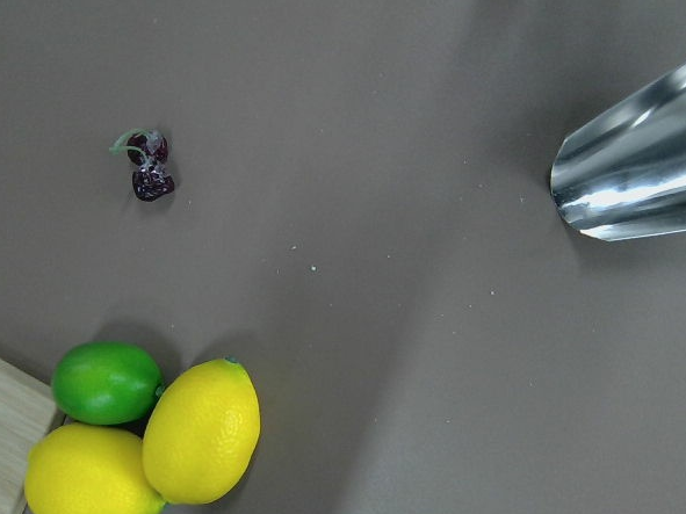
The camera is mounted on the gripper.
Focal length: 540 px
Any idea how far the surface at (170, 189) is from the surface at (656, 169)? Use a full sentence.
Measured point to point, the surface at (170, 189) and the surface at (656, 169) are 30.9 centimetres apart.
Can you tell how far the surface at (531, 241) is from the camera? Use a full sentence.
Looking through the camera, the surface at (531, 241) is about 34.2 centimetres away.
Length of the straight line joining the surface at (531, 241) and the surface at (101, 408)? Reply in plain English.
Straight-line distance, the surface at (531, 241) to the surface at (101, 408): 28.8 centimetres.
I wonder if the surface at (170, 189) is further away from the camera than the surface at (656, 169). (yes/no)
yes
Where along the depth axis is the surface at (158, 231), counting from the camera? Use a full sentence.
The z-distance from the camera to the surface at (158, 231) is 38.1 centimetres.
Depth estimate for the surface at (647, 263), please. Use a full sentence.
Seen from the camera, the surface at (647, 263) lies at a depth of 33.1 centimetres.
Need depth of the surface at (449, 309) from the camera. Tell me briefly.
The camera depth at the surface at (449, 309) is 34.7 centimetres.
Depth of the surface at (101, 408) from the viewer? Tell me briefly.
The surface at (101, 408) is at a depth of 33.0 centimetres.
